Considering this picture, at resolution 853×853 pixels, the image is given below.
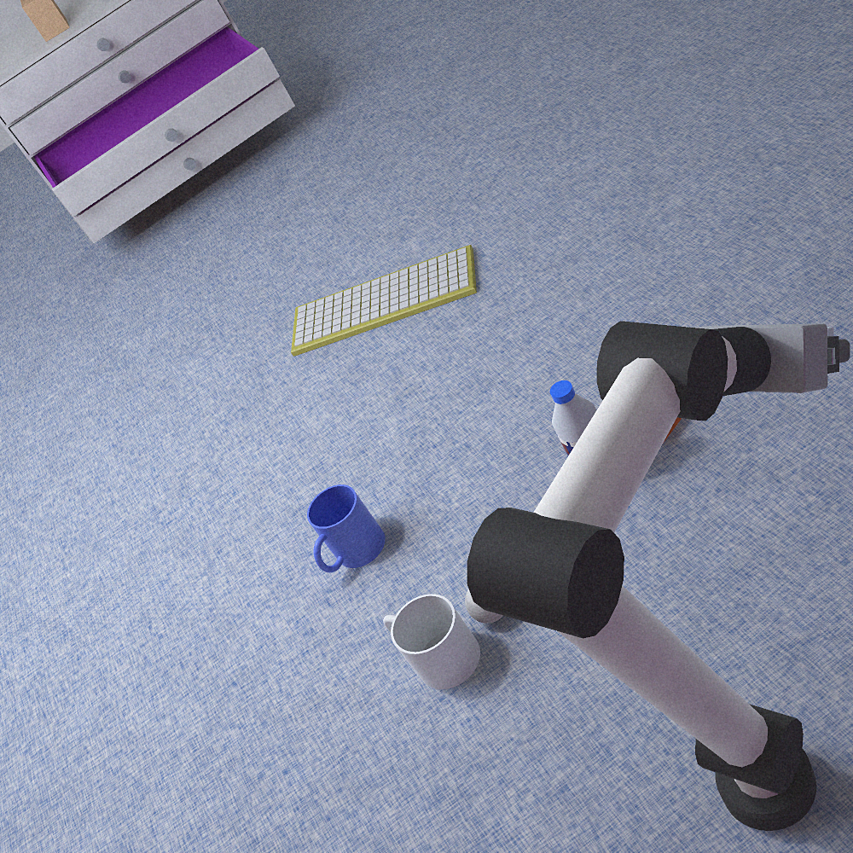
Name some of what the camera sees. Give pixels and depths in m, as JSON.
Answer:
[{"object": "keyboard", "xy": [384, 300], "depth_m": 2.070}]

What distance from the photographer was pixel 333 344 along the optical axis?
2073 millimetres

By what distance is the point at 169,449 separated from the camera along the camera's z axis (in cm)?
206.0

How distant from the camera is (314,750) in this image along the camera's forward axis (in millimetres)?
1490

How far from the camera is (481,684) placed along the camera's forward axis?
4.768 feet

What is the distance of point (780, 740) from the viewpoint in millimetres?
1107

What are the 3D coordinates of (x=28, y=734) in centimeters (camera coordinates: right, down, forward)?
(-59.5, 46.0, 172.2)

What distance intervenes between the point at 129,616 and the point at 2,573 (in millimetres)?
348

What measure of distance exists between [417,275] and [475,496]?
55.9 cm

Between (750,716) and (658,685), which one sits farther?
(750,716)

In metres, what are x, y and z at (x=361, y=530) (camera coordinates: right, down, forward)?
(-0.093, 0.149, 1.639)

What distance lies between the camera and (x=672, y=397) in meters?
0.91

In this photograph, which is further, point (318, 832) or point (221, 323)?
point (221, 323)

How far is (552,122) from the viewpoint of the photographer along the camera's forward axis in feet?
7.47

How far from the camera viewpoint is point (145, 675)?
1.71 m

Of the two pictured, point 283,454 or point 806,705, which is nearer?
point 806,705

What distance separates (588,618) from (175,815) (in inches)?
36.95

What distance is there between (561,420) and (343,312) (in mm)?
704
